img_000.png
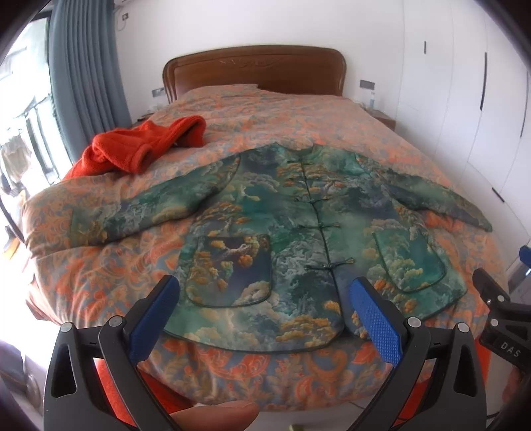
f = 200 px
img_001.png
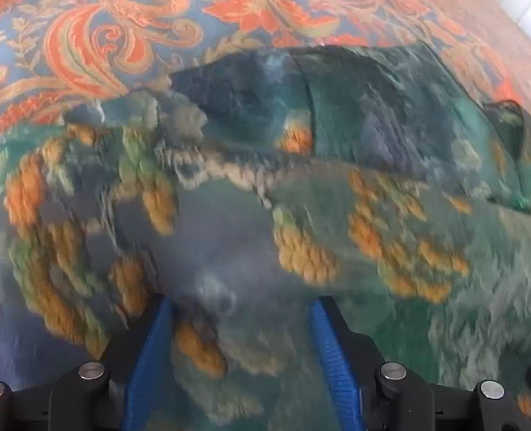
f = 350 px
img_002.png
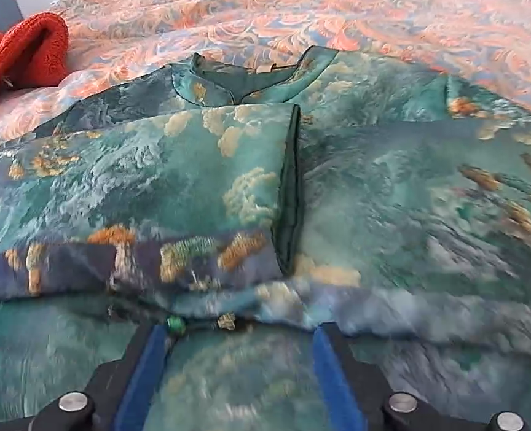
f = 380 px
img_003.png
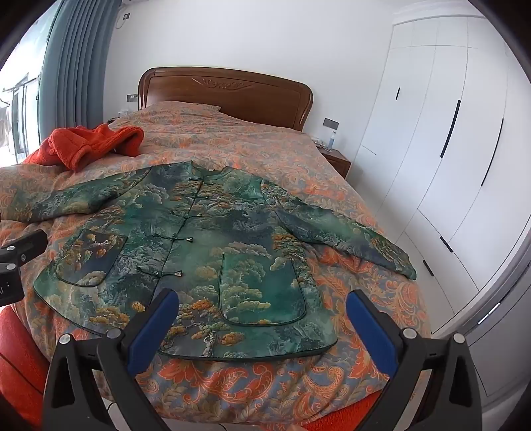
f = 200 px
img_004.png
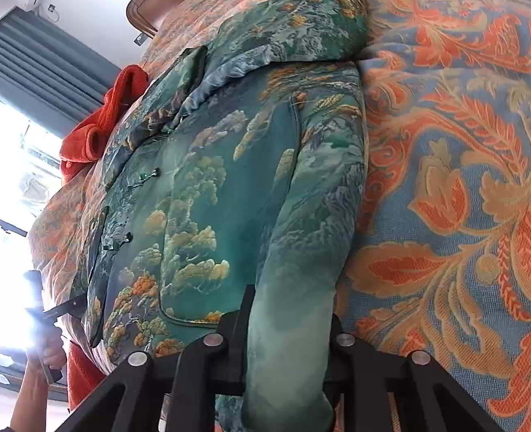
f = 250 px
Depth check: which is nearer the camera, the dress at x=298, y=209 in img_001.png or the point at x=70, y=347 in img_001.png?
the point at x=70, y=347 in img_001.png
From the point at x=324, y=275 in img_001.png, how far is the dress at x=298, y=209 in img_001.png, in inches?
Estimated: 1.0 inches.
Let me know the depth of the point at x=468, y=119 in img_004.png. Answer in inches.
It's roughly 4.2 inches from the lens.
